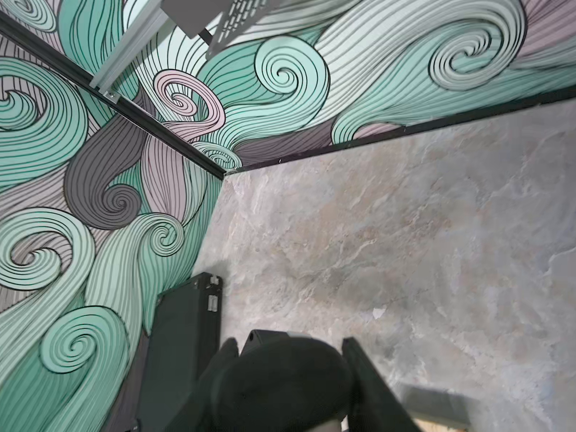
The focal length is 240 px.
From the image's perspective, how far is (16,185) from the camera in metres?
0.506

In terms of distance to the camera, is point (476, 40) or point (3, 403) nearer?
point (476, 40)

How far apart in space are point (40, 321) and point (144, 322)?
21.5 centimetres

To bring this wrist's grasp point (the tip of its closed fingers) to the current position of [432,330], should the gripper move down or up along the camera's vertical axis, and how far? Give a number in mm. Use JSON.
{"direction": "down", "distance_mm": 95}

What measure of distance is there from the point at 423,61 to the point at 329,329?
43.2cm

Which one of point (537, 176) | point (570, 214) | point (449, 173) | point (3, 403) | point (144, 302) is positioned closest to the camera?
point (570, 214)

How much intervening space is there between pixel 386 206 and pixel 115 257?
67.0cm

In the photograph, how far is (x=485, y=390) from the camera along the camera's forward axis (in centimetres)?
28.2

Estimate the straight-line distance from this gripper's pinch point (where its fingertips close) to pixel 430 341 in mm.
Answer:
320

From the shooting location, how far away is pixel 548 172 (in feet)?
1.067

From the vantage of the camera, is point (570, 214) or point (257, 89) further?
point (257, 89)

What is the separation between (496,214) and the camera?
0.341 m

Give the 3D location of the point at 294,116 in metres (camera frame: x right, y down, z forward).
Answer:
(0.015, -0.211, 0.548)

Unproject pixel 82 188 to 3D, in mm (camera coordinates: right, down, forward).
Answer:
(-504, -62, 588)

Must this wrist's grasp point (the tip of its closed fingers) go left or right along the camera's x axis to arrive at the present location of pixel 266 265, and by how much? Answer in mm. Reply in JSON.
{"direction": "left", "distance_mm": 48}

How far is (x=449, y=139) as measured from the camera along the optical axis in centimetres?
42.1

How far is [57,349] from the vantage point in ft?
1.782

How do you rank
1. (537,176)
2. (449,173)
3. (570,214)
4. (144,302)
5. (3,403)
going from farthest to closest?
(144,302), (3,403), (449,173), (537,176), (570,214)

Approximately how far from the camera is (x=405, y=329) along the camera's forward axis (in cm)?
35.0

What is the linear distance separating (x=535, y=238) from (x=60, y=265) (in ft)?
2.864

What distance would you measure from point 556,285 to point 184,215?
2.676ft

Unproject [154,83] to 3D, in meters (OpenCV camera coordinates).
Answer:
(-0.311, -0.289, 0.560)

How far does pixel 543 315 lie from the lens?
278 mm

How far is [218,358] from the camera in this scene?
0.079 m

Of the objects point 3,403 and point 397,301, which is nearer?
point 397,301

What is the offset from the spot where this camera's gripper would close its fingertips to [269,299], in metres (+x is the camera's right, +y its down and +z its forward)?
(-0.038, 0.114, 0.417)

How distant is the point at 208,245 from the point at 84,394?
425 mm
